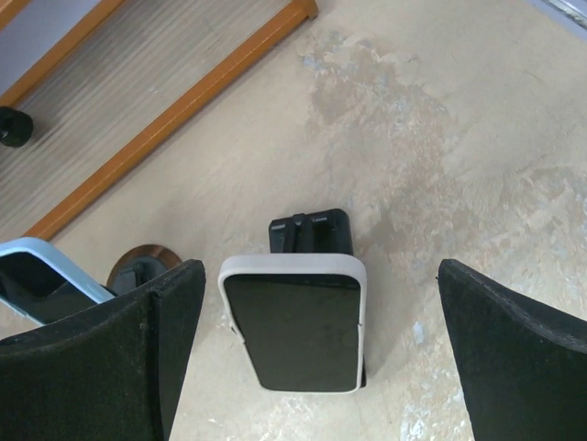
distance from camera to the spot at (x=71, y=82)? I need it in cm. 47.4 cm or so.
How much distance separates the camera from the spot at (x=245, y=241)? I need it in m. Depth: 0.364 m.
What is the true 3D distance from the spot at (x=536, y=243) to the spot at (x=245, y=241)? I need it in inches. Somewhere around 9.3 in.
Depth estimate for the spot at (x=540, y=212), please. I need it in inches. 11.0 in.
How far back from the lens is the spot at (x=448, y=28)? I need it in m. The spot at (x=448, y=28) sits about 0.330 m away.
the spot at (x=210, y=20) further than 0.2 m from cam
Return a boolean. True
